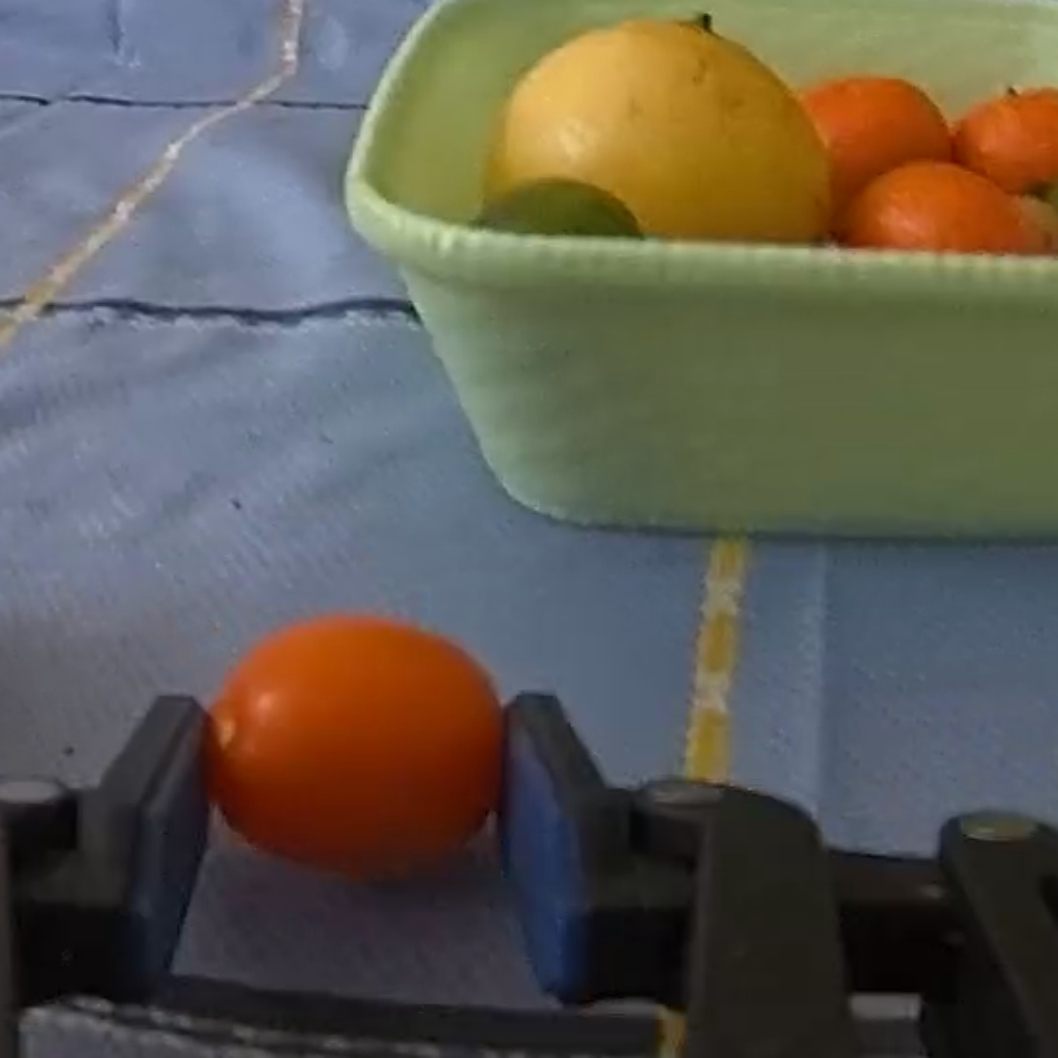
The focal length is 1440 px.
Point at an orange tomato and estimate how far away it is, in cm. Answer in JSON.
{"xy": [359, 739], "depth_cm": 13.5}
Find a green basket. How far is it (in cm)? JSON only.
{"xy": [858, 384], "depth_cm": 19.3}
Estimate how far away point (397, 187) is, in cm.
23.4
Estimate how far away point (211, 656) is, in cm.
20.5
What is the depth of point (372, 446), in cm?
25.2
